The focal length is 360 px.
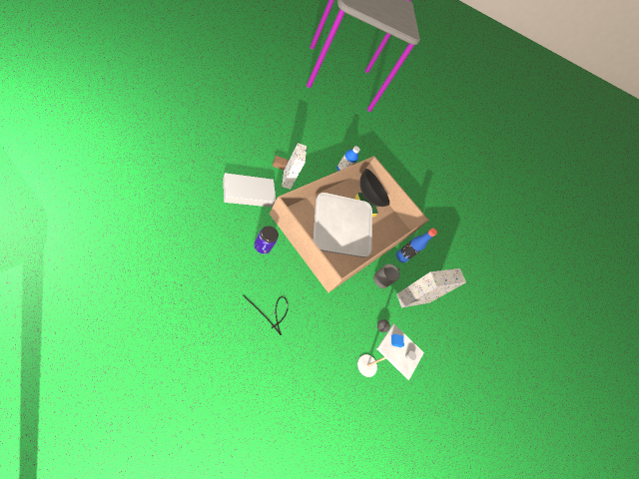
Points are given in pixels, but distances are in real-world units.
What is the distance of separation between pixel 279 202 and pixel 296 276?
294mm

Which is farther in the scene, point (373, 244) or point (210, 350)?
point (373, 244)

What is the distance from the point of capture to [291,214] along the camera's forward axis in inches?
54.04

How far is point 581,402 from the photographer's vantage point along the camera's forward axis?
64.95 inches

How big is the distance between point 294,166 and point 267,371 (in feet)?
2.57

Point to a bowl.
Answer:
[376,187]

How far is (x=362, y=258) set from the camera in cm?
155.5

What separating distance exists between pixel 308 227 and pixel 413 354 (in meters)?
0.66

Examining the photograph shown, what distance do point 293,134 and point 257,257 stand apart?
720 millimetres

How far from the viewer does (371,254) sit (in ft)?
5.21

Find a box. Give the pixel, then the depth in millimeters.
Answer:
[430, 287], 1360 millimeters

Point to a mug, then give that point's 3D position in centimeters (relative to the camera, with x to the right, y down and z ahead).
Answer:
[389, 272], at (29.7, 14.1, 154.0)

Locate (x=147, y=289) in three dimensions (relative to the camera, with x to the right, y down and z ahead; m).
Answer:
(-0.544, 0.159, 1.150)

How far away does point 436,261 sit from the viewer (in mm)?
1729

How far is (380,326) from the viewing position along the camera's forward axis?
1.38 meters

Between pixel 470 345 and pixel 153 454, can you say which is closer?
pixel 153 454

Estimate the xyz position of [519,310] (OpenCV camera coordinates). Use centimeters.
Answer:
(98.3, 35.0, 178.9)

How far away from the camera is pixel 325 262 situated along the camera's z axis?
1339 mm

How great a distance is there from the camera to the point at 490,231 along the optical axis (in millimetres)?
2018

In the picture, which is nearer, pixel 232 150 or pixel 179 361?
pixel 179 361
